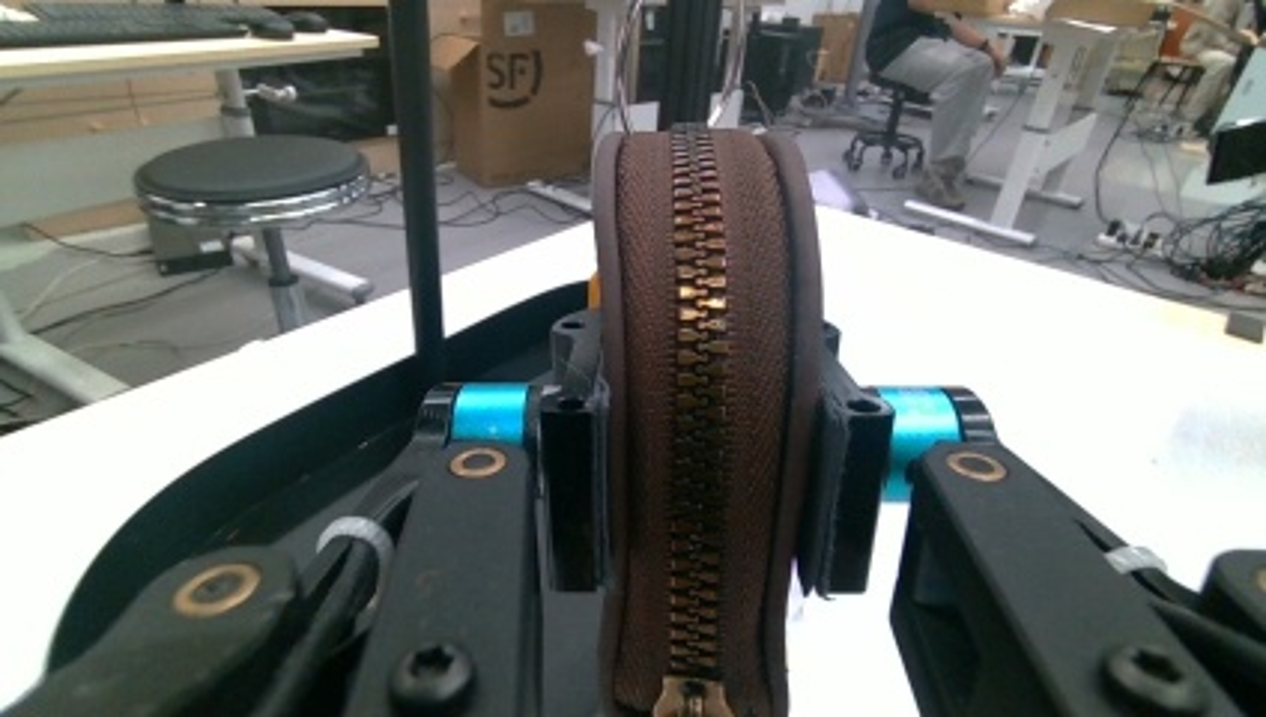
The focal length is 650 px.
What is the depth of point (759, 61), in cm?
367.6
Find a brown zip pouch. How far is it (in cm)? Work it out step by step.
Pixel: (709, 273)
Opposite edges: (610, 422), (813, 420)
Span in the image = sqrt((813 - 610)^2 + (422 - 420)^2) = 203 px
Real span: about 2.6 cm
Depth = focal length * real span / span in the image = 650 * 2.6 / 203 = 8.3 cm
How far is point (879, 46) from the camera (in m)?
2.780
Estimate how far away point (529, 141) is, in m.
2.470
